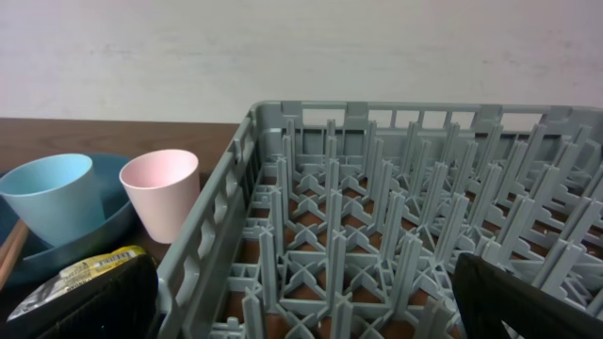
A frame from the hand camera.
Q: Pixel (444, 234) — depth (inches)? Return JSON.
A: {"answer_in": 11}
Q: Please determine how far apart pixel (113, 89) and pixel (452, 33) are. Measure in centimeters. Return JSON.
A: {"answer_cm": 64}
